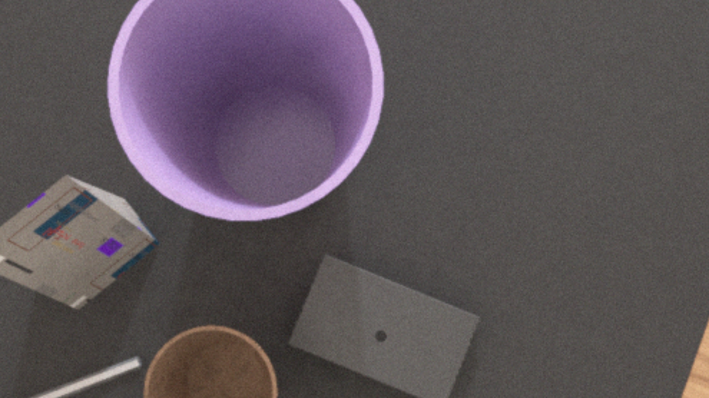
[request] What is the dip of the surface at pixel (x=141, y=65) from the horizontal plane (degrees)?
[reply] ~84°
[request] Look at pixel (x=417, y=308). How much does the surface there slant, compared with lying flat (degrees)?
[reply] ~0°
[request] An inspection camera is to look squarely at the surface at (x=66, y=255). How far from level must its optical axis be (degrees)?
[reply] ~18°
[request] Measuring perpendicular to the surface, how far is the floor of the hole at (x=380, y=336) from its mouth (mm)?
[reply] ~4 millimetres
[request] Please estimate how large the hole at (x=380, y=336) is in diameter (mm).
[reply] ~5 millimetres
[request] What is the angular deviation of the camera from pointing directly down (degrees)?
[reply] ~6°
